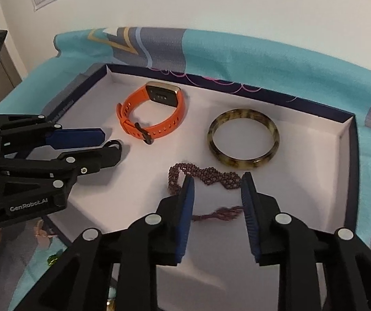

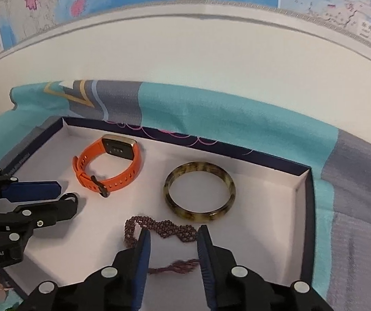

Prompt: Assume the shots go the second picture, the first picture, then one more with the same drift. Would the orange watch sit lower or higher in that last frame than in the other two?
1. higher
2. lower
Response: 1

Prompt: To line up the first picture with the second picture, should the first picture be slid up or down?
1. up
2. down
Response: 2

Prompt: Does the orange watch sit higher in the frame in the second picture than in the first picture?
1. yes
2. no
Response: 2

